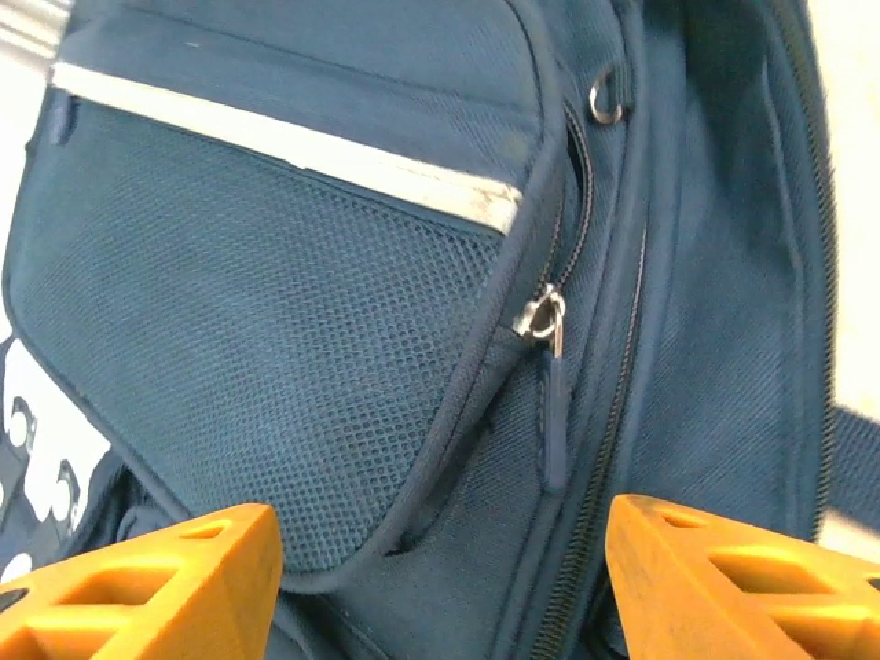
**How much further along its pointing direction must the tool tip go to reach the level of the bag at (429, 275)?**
Approximately 4.0 cm

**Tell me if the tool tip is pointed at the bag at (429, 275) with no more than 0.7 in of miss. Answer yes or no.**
No

